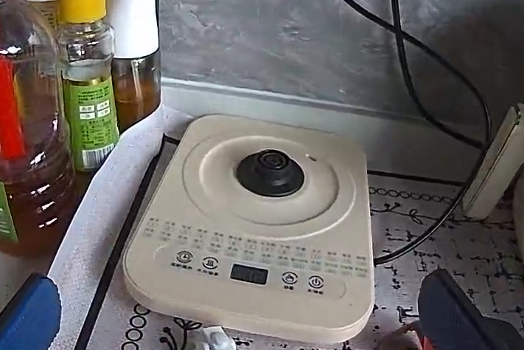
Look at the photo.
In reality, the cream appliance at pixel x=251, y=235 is 17.1 centimetres wide.
